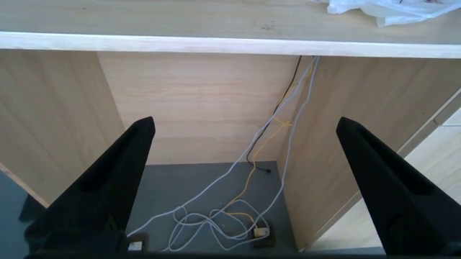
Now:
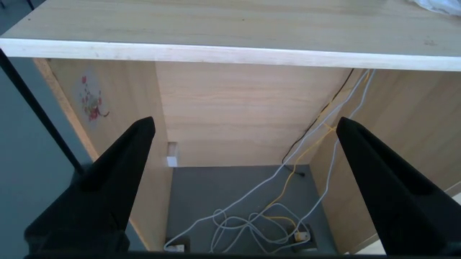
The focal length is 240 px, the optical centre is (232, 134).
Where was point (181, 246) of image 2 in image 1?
[139, 243]
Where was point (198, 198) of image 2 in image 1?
[160, 194]
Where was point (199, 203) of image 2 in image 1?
[161, 200]
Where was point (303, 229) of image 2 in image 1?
[263, 224]
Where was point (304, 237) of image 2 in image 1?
[263, 233]
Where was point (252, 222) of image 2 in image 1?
[212, 218]
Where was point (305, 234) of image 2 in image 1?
[264, 230]
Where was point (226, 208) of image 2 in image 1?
[187, 204]
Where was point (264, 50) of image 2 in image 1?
[53, 32]
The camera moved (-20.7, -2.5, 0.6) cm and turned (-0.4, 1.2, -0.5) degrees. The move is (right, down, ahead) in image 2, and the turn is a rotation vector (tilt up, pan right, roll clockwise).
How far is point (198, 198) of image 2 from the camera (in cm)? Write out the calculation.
In image 1: (160, 194)
Lens distortion: small
Without the rotation = (160, 194) rotated by (0.4, -1.2, 0.5) degrees = (154, 192)
Shift in x = 154 - 198 = -44 px
Pixels from centre = 154 - 232 = -78 px
Depth = (focal length * move right - pixels from centre * move ahead) / shift = (240 * (-20.7) - (-78) * 0.6) / (-44) = (-4968 - (-46.8)) / (-44) = -4921.2 / (-44) = 111.8 cm
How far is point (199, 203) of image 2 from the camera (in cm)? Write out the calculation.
In image 1: (161, 200)
Lens distortion: small
Without the rotation = (161, 200) rotated by (0.4, -1.2, 0.5) degrees = (155, 198)
Shift in x = 155 - 199 = -44 px
Pixels from centre = 155 - 232 = -77 px
Depth = (focal length * move right - pixels from centre * move ahead) / shift = (240 * (-20.7) - (-77) * 0.6) / (-44) = (-4968 - (-46.2)) / (-44) = -4921.8 / (-44) = 111.9 cm
